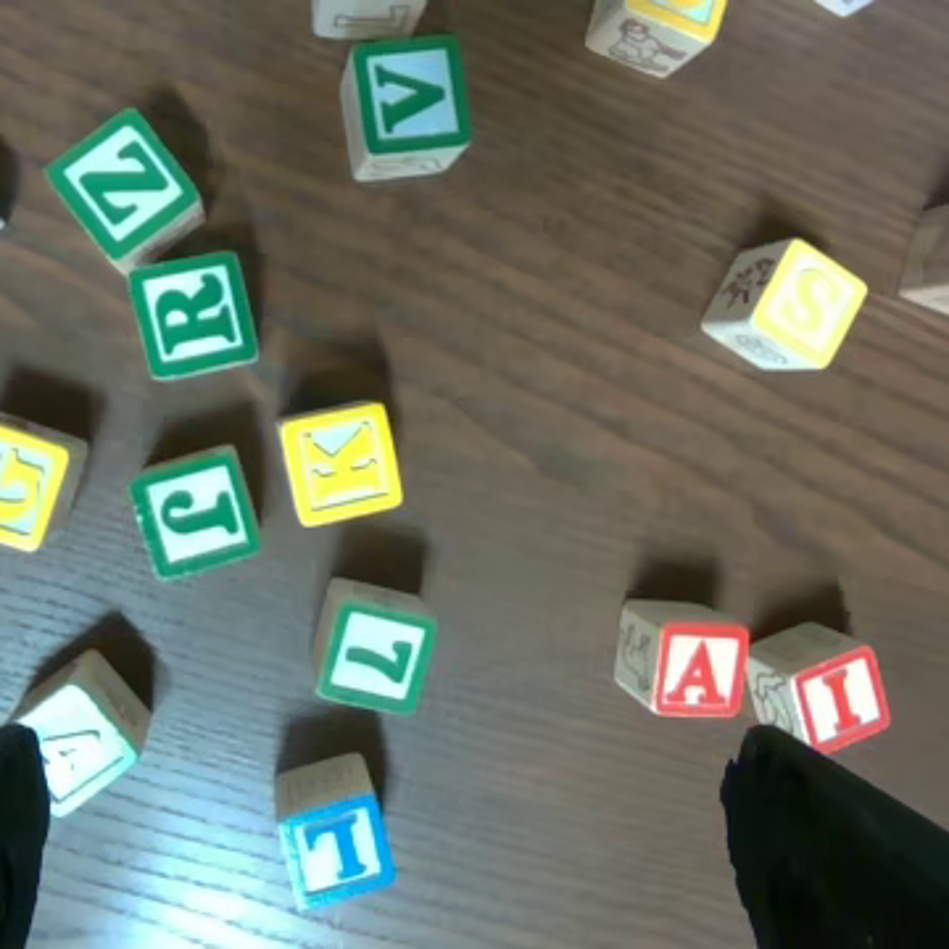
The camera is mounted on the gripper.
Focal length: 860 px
Prompt: If only the right half of the picture were blacked out, would the green block @ (191,291) be mostly blacked out too?
Response: no

Prompt: Would a hand coming straight in from the right edge of the frame pass the green block @ (191,291)'s horizontal position before reaching the small cube @ (336,847)'s?
Response: no

